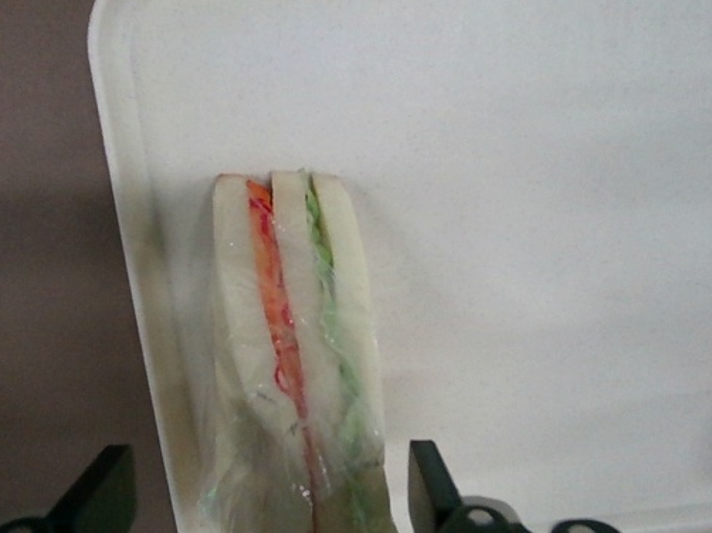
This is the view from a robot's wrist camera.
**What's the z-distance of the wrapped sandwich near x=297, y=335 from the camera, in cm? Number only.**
16.0

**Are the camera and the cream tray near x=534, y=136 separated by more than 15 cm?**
Yep

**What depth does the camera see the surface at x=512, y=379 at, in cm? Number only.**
23.6

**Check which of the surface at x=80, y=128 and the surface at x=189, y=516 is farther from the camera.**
surface at x=189, y=516

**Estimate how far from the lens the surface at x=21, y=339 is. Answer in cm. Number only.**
22.0

